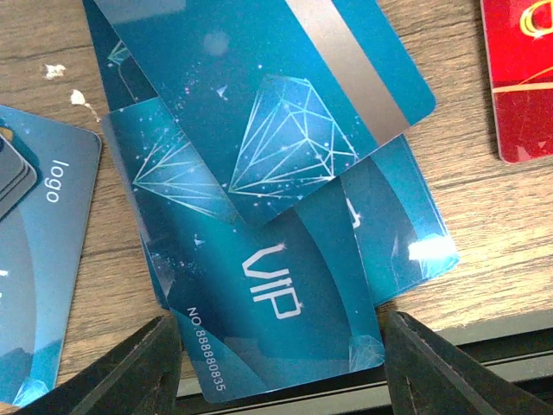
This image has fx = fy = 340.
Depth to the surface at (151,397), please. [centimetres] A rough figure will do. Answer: Approximately 8 centimetres.
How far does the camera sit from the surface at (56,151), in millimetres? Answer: Approximately 87 millimetres.
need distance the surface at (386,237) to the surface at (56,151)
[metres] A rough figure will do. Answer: Approximately 0.09 metres.
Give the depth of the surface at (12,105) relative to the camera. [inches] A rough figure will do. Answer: Approximately 3 inches.
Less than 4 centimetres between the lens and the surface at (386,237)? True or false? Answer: False.
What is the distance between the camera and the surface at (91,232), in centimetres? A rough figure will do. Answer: Approximately 9 centimetres.
